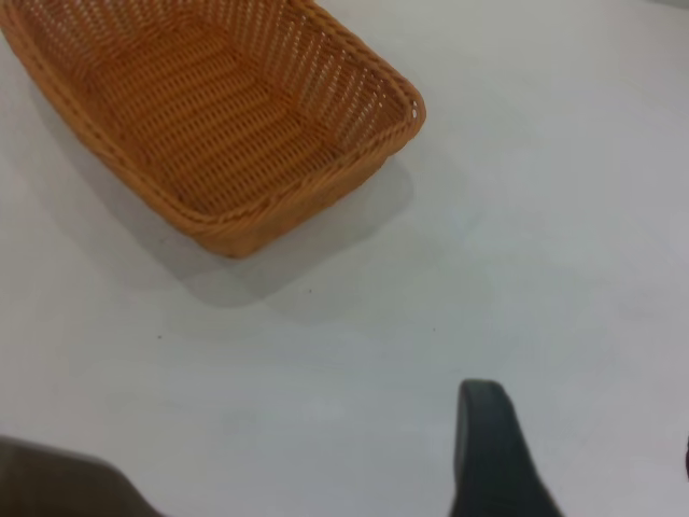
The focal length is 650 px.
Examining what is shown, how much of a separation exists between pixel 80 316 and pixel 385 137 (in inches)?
9.54

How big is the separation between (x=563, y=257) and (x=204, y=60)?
34.3 centimetres

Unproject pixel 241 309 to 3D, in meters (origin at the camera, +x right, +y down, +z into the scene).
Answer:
(-0.069, 0.033, 0.467)

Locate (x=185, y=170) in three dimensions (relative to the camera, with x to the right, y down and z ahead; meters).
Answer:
(-0.119, -0.073, 0.510)

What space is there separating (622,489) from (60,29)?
53.1cm

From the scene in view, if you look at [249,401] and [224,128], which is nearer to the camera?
[249,401]

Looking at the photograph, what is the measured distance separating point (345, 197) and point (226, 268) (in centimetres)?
11.2

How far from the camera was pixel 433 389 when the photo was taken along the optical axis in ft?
1.47

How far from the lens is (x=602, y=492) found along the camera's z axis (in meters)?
0.42

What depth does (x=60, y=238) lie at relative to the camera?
0.48 meters

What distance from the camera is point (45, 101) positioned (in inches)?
21.59

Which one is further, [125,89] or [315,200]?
[125,89]

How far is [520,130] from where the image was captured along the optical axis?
573 mm

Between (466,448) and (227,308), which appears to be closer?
(466,448)

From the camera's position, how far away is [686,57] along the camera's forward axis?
0.64 metres

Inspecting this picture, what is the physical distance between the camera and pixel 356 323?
468 millimetres

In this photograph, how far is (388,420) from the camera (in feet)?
1.43
